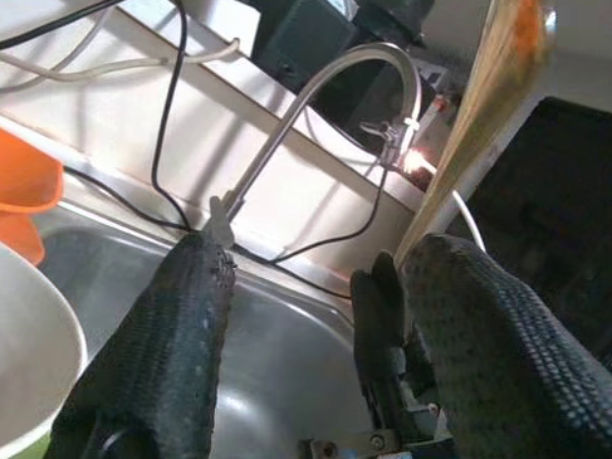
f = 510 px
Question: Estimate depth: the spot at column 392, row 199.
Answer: About 35 inches

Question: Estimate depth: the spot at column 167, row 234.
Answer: About 26 inches

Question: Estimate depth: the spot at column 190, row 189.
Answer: About 27 inches

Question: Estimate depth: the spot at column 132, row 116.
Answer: About 24 inches

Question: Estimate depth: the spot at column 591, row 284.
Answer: About 25 inches

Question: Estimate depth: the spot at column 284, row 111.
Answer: About 27 inches

